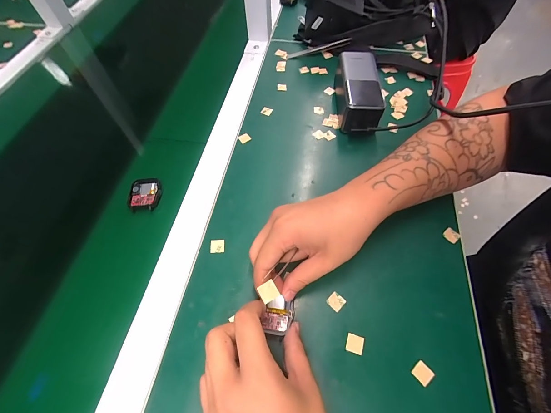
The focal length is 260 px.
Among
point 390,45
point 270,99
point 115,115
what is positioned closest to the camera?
point 270,99

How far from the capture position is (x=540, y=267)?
21.0 centimetres

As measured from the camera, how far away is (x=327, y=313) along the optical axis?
26.7cm

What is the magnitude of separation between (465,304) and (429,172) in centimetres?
14.3

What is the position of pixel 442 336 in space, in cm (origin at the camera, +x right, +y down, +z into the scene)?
(16.3, 12.7, 25.7)

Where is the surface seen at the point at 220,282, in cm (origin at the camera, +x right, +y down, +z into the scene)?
(-5.9, 8.2, 28.3)

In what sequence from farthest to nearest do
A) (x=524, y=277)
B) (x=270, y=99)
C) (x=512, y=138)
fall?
(x=270, y=99) → (x=512, y=138) → (x=524, y=277)

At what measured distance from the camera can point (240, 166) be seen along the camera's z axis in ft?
1.200

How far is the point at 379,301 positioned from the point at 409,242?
82 millimetres

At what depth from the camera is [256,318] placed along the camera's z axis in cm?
20.5

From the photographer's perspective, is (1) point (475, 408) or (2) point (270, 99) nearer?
(1) point (475, 408)

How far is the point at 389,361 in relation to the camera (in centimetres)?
24.7

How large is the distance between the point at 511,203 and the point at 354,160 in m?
0.272

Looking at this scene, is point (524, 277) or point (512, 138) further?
point (512, 138)

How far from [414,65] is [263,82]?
0.881 ft

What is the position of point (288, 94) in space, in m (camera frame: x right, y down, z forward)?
(0.021, -0.189, 0.443)

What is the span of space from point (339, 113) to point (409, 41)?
0.267 m

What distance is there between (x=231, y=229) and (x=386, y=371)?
21.3 centimetres

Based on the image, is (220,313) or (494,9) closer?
(220,313)

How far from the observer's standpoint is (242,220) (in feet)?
1.069

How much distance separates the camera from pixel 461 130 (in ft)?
0.933

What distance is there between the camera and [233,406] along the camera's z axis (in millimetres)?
173

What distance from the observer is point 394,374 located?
9.52 inches
